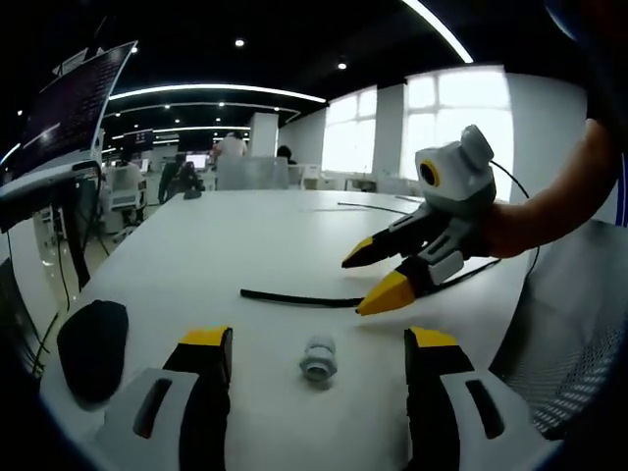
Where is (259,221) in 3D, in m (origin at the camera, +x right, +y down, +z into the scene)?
(-0.144, -0.041, 0.504)

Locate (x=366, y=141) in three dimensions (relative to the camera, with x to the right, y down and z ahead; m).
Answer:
(0.919, -1.801, 3.543)

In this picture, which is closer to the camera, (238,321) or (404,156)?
(238,321)

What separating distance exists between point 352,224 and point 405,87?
332.9 cm

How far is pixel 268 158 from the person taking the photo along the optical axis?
122.9cm

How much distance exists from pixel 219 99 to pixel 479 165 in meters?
6.23

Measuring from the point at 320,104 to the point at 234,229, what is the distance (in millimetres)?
5401

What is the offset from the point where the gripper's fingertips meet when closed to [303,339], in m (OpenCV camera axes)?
(-0.015, 0.026, 0.044)

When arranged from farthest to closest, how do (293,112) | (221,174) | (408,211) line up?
(293,112)
(221,174)
(408,211)

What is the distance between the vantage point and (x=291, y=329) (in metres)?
0.17

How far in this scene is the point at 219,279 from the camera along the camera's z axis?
233 millimetres

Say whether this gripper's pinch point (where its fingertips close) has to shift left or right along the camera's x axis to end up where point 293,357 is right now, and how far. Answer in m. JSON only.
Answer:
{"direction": "left", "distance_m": 0.021}

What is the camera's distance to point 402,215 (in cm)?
75.4

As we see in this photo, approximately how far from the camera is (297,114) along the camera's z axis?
18.190 feet

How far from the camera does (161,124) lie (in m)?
4.59

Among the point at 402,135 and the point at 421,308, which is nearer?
the point at 421,308

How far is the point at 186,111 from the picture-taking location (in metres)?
4.55

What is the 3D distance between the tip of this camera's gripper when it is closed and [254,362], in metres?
0.06

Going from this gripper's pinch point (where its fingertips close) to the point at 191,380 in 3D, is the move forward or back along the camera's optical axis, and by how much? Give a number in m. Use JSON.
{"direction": "back", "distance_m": 0.063}

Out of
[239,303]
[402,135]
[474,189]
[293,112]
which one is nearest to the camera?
[474,189]

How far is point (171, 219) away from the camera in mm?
468

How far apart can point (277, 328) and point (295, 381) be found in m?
0.06

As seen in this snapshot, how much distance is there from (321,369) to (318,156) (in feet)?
17.36

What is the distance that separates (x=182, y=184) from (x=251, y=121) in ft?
15.34

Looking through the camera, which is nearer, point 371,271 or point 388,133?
point 371,271

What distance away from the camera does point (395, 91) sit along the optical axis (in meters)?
2.63

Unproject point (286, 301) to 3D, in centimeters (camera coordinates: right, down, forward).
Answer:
(-3.2, 6.6, 20.6)
